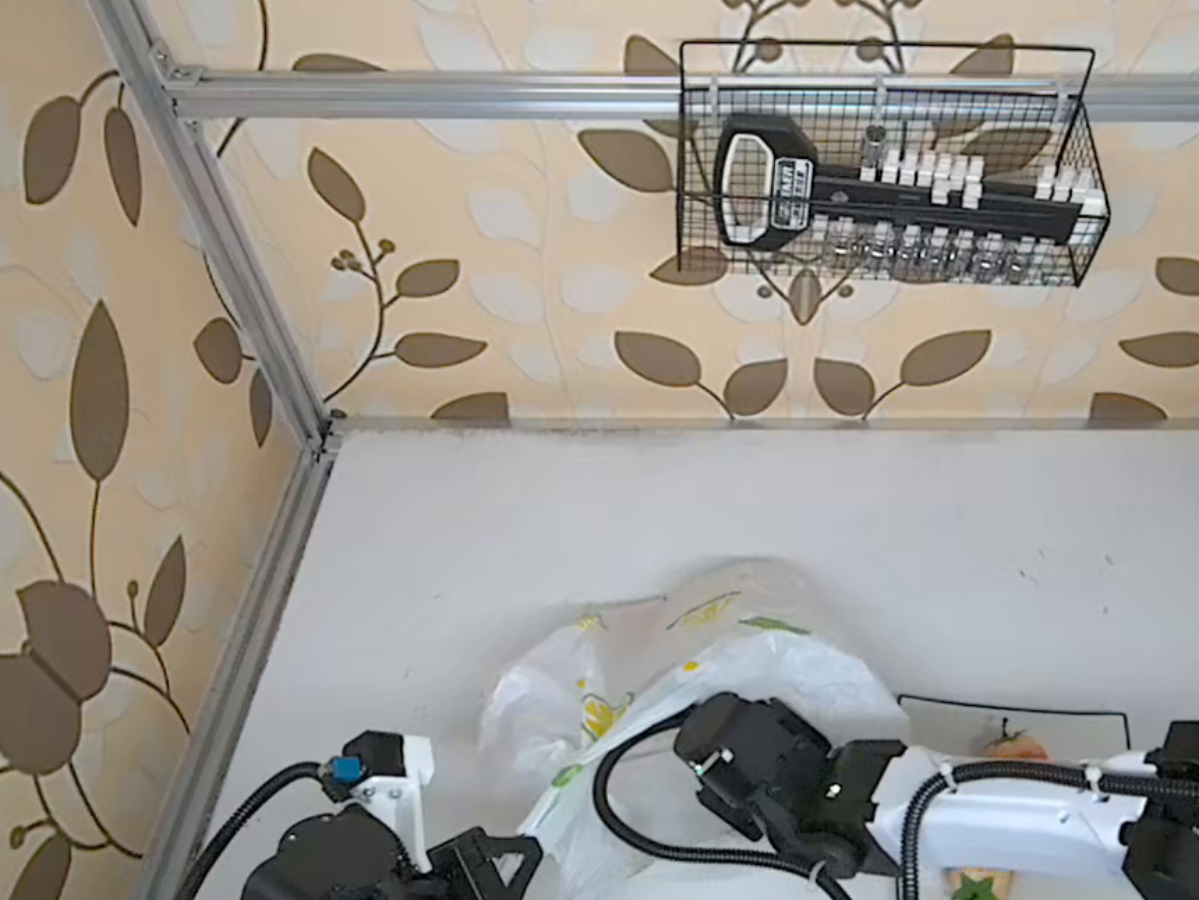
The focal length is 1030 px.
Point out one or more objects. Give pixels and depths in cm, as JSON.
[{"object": "black socket tool set", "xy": [771, 193], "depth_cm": 86.3}]
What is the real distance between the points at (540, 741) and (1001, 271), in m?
0.563
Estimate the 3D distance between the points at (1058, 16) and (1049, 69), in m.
0.045
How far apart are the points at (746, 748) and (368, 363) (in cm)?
77.1
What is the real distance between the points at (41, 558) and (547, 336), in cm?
54.8
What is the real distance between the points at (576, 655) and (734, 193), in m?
0.417
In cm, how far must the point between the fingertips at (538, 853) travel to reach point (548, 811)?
2.8
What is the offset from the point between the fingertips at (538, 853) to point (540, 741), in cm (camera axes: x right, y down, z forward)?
-1.9, -5.4, 10.3
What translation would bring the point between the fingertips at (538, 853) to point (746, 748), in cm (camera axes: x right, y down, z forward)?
14.0, -7.4, -1.5
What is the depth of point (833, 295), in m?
1.125
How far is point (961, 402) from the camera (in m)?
1.243
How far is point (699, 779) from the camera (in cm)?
69.0
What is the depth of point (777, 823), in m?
0.671
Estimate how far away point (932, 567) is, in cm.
110.2
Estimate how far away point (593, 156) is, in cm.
100.4
